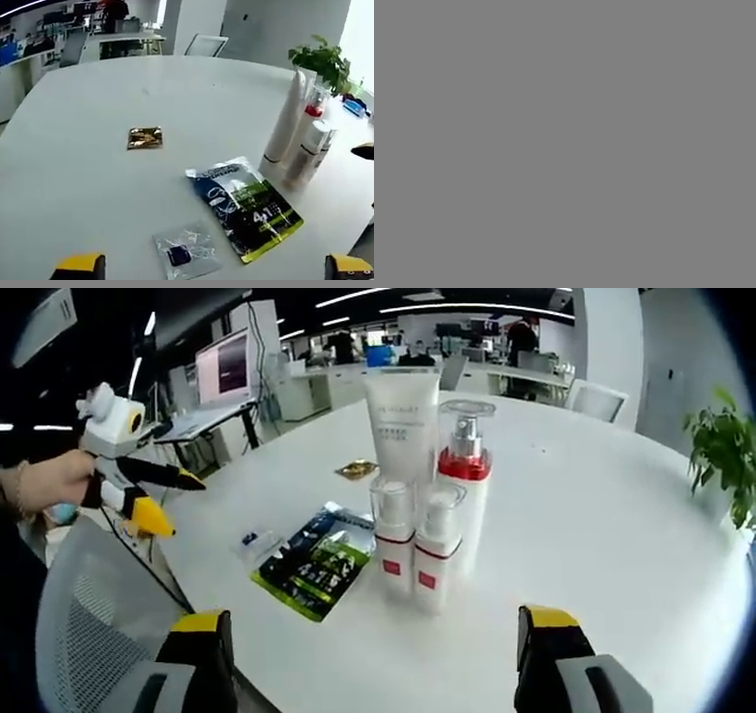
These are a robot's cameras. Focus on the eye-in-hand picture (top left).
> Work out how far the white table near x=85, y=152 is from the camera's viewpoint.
12.6 inches.
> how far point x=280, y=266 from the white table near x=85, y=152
13.9 inches.
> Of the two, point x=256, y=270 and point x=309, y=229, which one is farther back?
Point x=309, y=229.
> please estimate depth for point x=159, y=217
9.0 inches.
